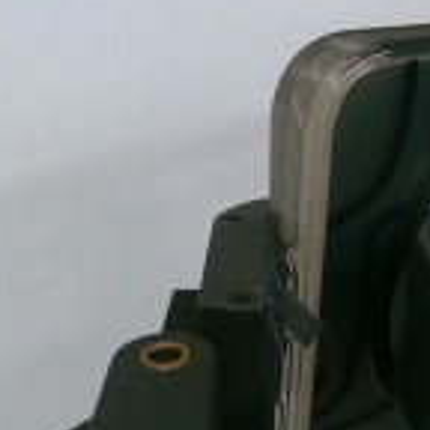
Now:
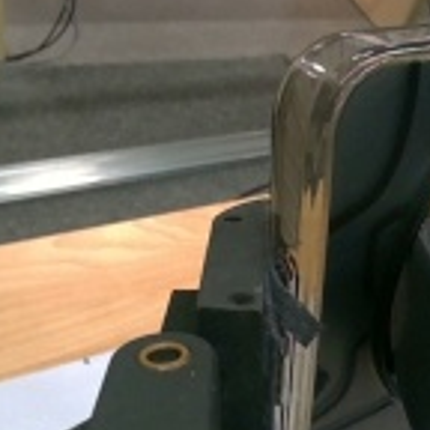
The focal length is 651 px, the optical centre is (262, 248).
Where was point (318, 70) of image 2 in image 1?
moved
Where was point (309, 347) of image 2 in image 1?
moved
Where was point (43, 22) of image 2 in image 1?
out of view
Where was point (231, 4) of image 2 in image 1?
out of view
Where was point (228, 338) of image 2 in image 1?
on the gripper
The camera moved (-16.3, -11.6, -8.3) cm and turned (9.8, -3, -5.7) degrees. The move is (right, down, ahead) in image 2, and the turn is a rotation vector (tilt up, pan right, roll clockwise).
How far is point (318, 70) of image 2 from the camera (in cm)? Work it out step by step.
Same point in image 1: it moved, so can't triangulate
Estimated depth ≈ 7.6 cm
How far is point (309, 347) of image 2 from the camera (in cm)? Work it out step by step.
Same point in image 1: it moved, so can't triangulate
Estimated depth ≈ 8.4 cm
